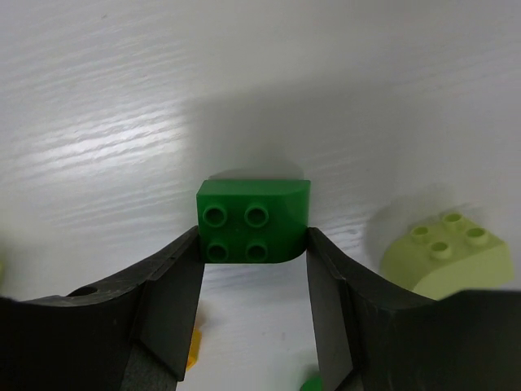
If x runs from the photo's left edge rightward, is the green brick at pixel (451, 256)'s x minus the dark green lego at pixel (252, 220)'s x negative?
no
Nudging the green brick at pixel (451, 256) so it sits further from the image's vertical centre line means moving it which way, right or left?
right
